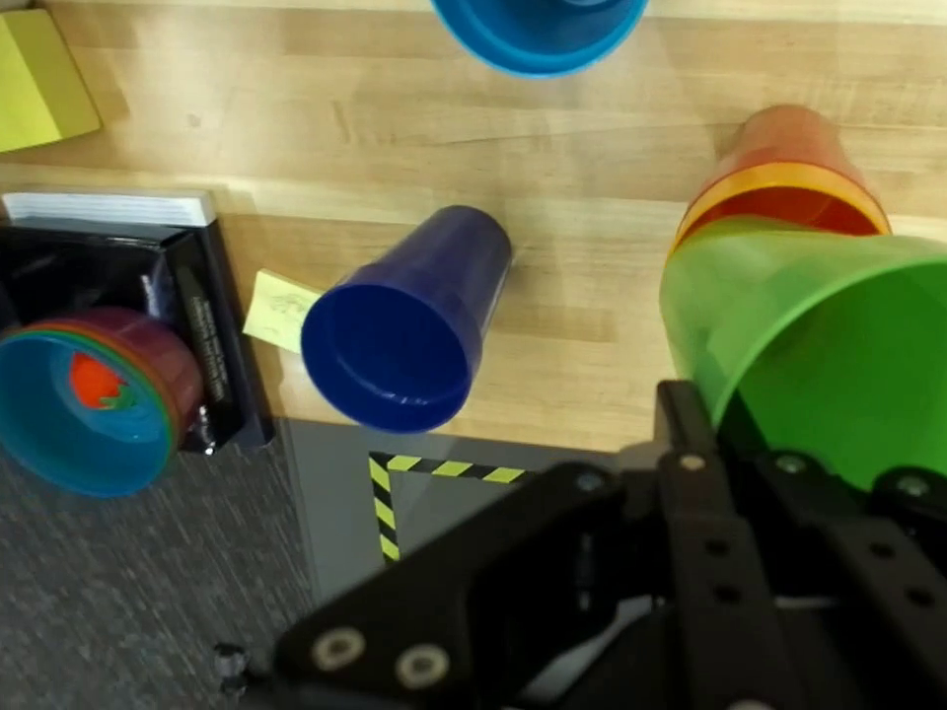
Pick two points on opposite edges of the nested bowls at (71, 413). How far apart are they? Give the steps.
Real span ~ 12.6 cm
Edge pixels: (29, 470), (145, 316)
Span in the image = sqrt((145 - 29)**2 + (470 - 316)**2) = 193 px
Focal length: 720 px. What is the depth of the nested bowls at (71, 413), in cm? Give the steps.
Depth = focal length * real span / span in the image = 720 * 12.6 / 193 = 47.0 cm
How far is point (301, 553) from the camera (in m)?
2.128
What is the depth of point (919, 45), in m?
0.389
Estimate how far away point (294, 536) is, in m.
2.097
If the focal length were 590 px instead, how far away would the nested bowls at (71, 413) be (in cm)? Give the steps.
Depth = focal length * real span / span in the image = 590 * 12.6 / 193 = 38.5 cm
